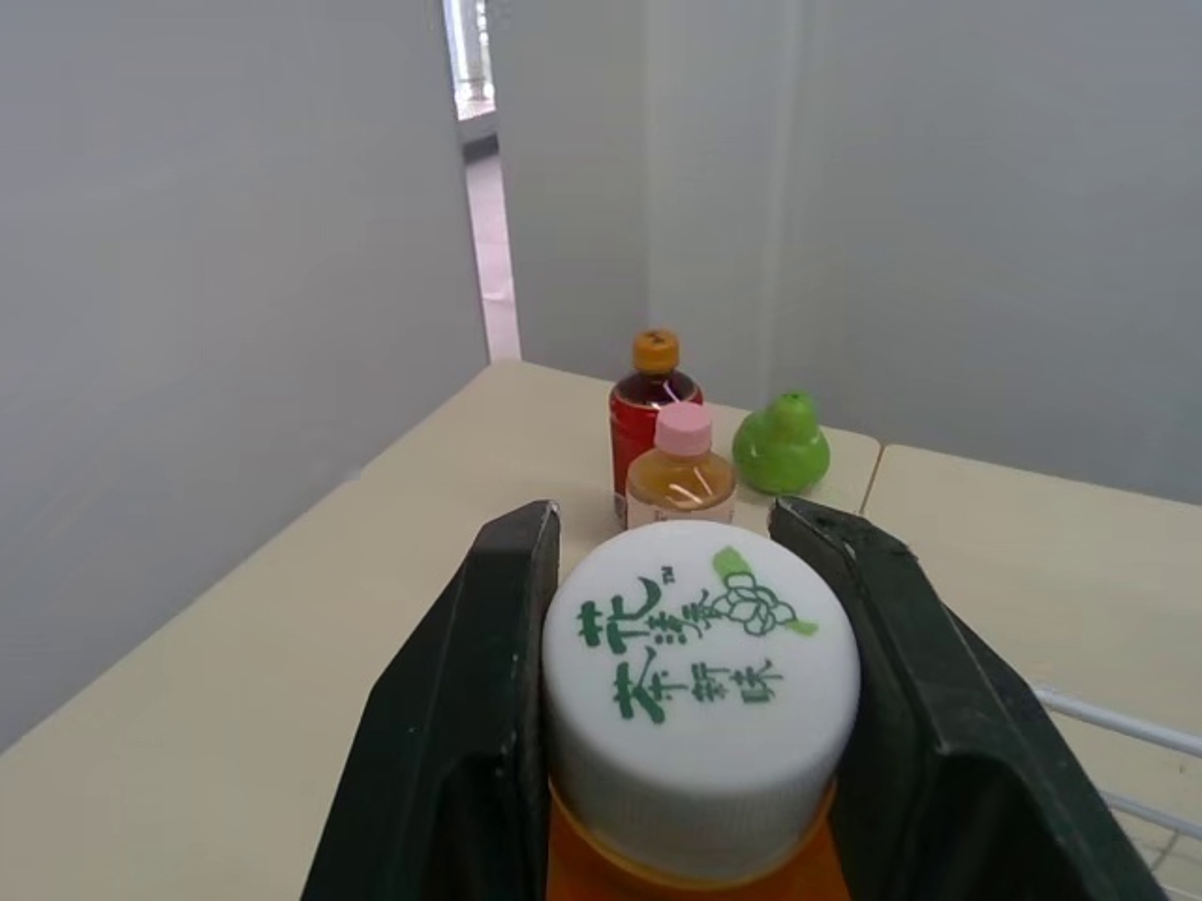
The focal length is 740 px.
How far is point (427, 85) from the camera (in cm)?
74.5
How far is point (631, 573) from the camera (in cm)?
7.8
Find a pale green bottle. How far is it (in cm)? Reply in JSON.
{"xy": [782, 451], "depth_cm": 51.5}
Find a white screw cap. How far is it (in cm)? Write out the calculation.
Position in the image: (703, 661)
Endpoints: (625, 855), (754, 533)
Size in the image = √((754 − 625)² + (855 − 533)²) = 347 px
True size ≈ 3.4 cm
Depth = focal length × true size ÷ size in the image = 740 × 3.4 ÷ 347 = 7.3 cm
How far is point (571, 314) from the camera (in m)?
0.893
